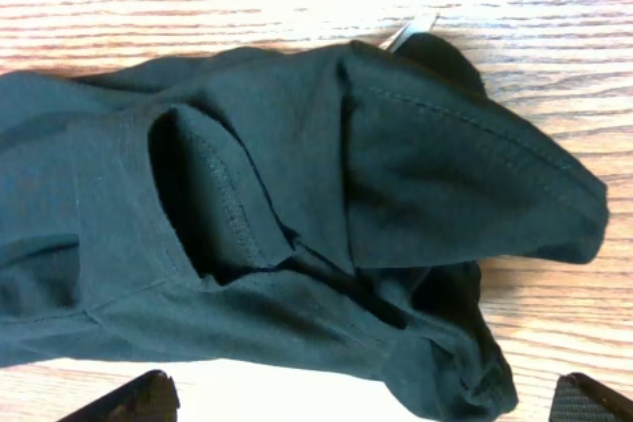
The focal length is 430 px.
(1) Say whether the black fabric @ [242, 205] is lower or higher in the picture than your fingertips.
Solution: In the picture, the black fabric @ [242, 205] appears higher than the fingertips.
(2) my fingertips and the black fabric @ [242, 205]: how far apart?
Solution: It's 4.5 inches.
